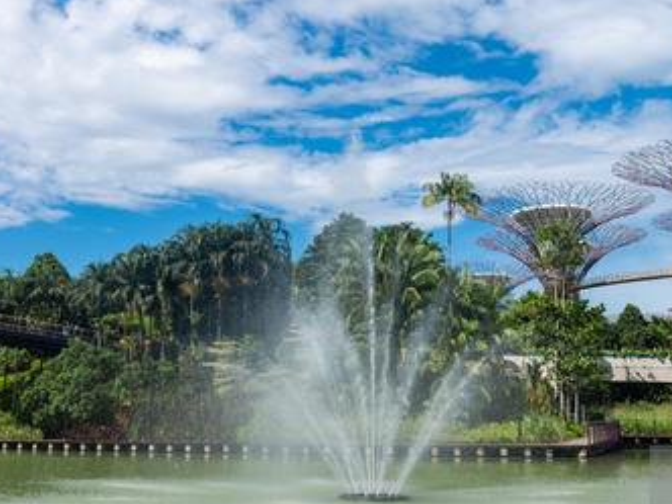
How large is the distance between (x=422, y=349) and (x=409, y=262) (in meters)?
5.32

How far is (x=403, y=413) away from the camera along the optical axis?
5187cm

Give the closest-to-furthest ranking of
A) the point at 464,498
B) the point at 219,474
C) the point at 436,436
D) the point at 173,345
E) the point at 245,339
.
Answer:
the point at 464,498 → the point at 219,474 → the point at 436,436 → the point at 245,339 → the point at 173,345

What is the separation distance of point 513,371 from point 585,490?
24510 mm

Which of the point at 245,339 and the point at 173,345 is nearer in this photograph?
the point at 245,339

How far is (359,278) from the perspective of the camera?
54.8m

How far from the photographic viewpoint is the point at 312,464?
4298 centimetres

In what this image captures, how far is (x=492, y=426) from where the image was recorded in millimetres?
48396

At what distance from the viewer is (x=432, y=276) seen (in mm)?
52069

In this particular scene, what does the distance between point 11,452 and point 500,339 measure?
3083cm

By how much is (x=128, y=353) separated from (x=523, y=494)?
39.1 meters

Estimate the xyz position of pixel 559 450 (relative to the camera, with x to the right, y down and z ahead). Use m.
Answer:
(11.06, 9.80, 43.19)

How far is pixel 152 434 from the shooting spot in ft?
181

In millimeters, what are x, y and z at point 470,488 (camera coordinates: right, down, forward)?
(4706, 8276, 30596)

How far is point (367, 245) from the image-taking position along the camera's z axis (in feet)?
183

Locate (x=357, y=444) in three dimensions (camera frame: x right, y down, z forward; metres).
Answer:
(1.03, 9.43, 42.79)

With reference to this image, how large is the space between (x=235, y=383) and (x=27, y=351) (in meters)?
27.1

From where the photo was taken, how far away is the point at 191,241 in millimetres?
76405

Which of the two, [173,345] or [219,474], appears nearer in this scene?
[219,474]

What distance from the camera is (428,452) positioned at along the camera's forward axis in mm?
44738

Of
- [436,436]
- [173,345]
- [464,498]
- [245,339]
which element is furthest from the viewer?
[173,345]

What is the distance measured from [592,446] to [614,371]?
2756cm

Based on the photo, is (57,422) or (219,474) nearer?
(219,474)
